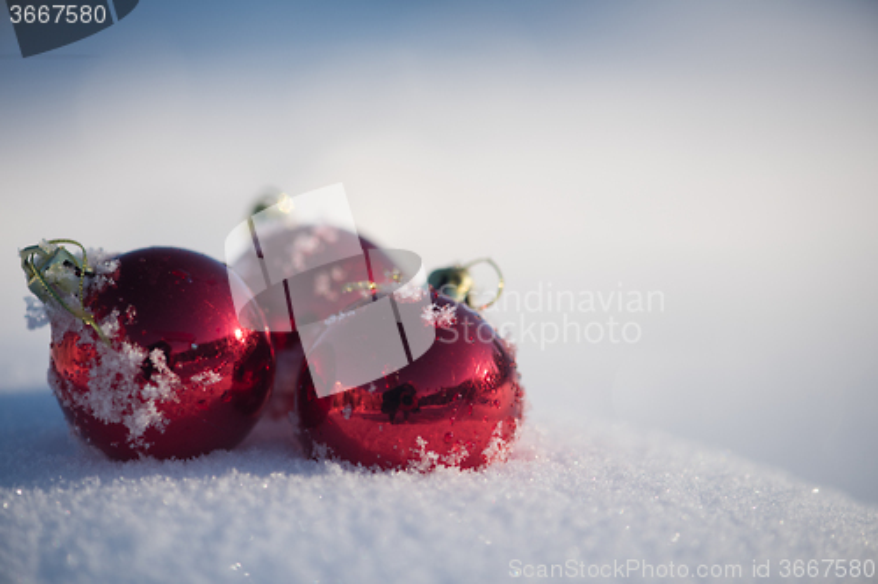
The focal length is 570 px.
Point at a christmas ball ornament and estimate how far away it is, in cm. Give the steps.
Position in the image: (150, 349)
Edge pixels: (21, 251), (250, 428)
Apparent span = √((250 − 21)² + (428 − 251)²) = 289 px
True span ≈ 7.6 cm
Depth = focal length × true span ÷ apparent span = 570 × 7.6 ÷ 289 = 15.0 cm
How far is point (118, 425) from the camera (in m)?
0.15
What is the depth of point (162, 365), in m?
0.14
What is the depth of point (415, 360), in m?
0.15
